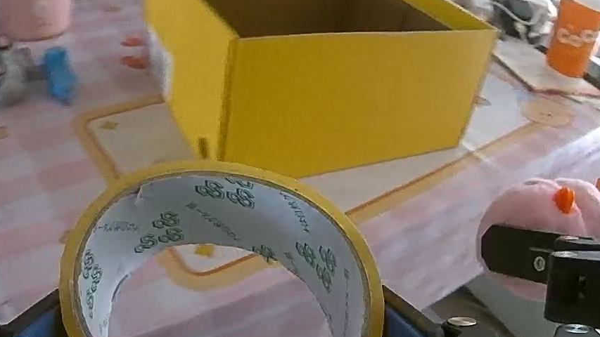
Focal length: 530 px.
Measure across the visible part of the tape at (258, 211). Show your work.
Real span: about 7.5 cm
Edge pixels: (60, 297), (382, 302)
Span in the image = sqrt((382 - 60)^2 + (302 - 297)^2) = 322 px
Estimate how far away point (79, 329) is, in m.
0.11
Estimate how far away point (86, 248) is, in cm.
13.1
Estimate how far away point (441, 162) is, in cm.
43.4
